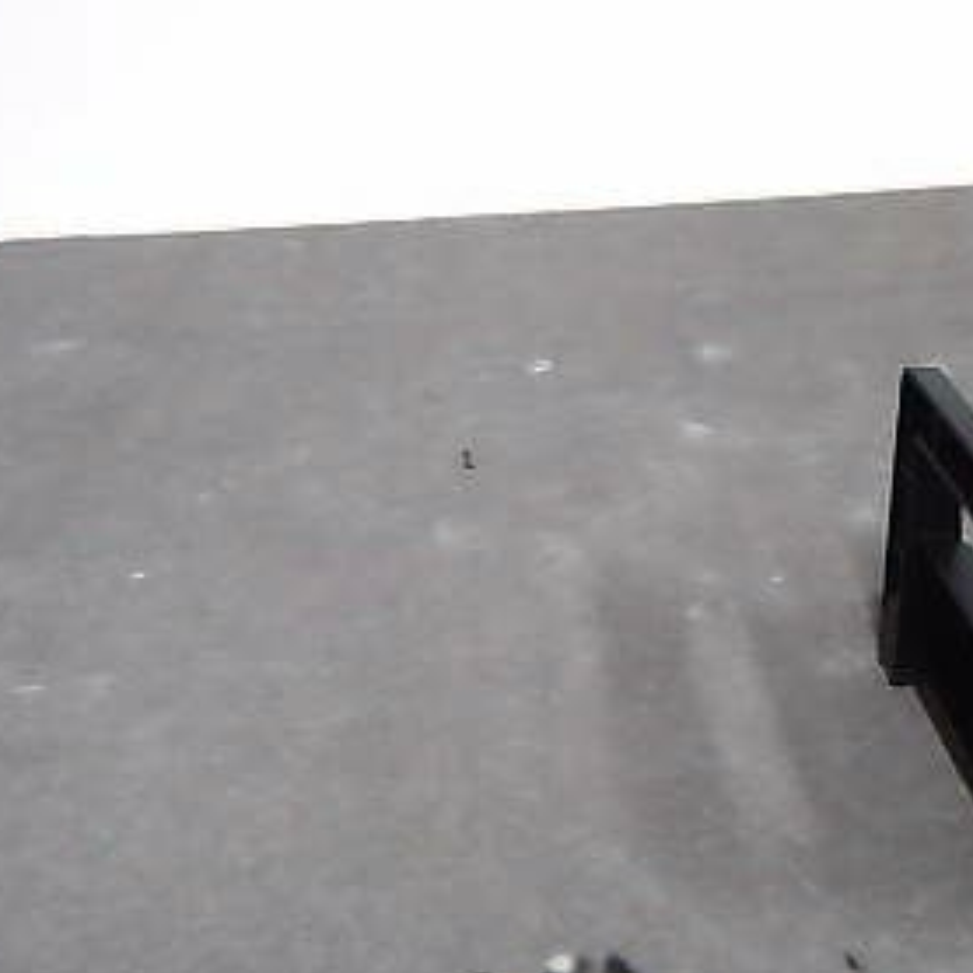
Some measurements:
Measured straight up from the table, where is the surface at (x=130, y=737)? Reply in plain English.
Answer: Its height is 0.000m.
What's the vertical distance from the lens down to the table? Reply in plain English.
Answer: It's 0.210m up.
